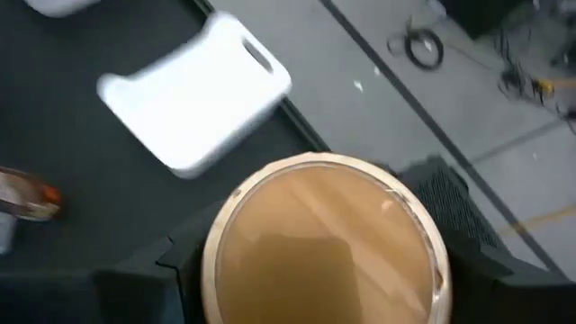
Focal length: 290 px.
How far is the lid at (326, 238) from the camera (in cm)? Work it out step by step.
Real size ≈ 5.7 cm
Edge pixels: (208, 238), (440, 238)
Size in the image = 440 − 208 = 232 px
Depth = focal length × real size ÷ size in the image = 290 × 5.7 ÷ 232 = 7.1 cm
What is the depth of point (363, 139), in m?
1.500
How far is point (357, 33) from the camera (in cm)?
170.5
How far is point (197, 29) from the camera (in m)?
0.466
